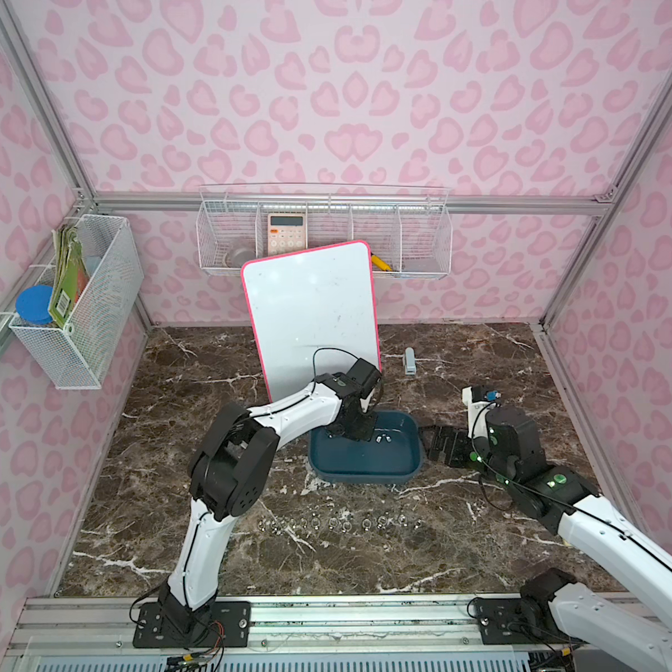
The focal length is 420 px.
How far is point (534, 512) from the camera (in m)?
0.560
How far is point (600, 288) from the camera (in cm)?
105.6
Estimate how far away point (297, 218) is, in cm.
96.4
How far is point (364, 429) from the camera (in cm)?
87.8
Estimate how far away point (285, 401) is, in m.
0.642
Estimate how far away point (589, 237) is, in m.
1.032
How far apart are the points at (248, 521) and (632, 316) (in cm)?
96.2
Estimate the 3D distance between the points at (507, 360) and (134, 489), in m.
0.982
